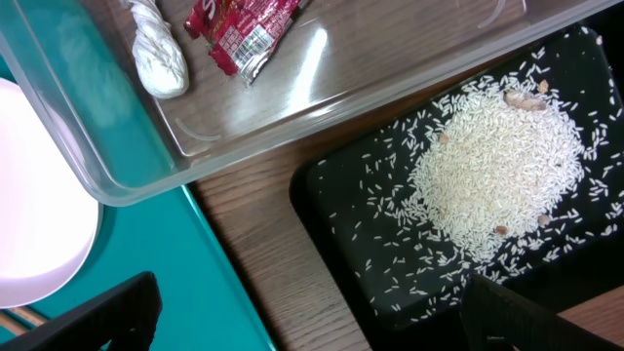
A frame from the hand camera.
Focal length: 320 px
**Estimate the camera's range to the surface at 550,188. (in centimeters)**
25.5

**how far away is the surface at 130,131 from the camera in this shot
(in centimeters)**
24.2

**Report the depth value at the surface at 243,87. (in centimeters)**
24.7

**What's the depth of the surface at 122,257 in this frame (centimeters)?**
27.0

